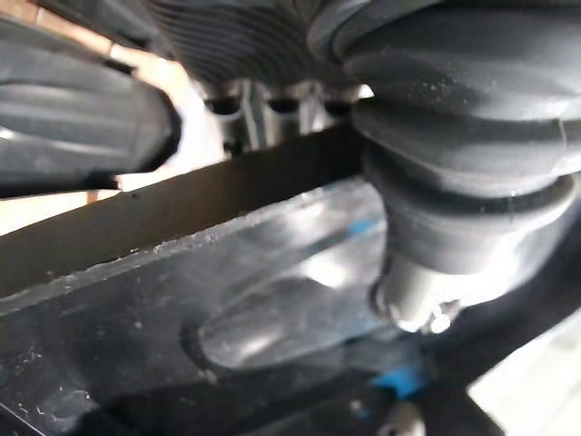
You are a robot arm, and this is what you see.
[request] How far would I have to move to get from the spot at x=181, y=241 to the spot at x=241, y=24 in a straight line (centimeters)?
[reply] 5.7cm
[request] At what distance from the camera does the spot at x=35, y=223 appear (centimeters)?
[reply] 7.6cm
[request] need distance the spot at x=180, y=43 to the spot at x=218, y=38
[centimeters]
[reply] 1.3cm
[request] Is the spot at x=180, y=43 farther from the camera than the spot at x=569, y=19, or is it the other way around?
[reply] the spot at x=180, y=43
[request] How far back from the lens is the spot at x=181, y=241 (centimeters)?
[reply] 7.1cm
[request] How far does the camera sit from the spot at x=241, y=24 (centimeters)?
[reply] 7.0cm
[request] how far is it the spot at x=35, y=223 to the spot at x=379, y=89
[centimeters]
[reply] 9.8cm
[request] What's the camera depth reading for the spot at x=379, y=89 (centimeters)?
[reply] 6.3cm
